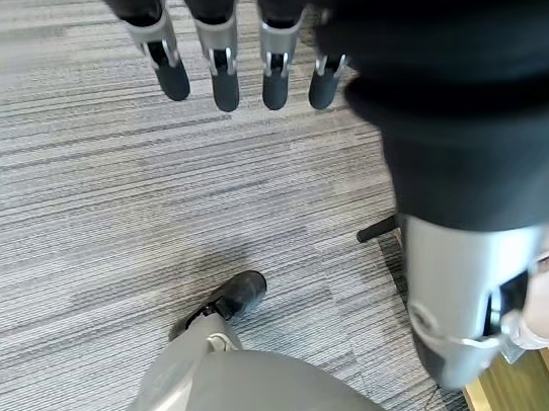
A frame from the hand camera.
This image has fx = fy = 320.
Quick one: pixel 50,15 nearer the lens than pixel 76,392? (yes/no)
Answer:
no
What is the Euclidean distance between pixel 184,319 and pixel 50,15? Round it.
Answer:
71 centimetres
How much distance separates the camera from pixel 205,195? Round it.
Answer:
63 centimetres
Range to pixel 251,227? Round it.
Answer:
63 centimetres
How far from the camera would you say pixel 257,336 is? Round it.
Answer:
56 centimetres
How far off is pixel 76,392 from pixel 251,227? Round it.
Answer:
40 centimetres
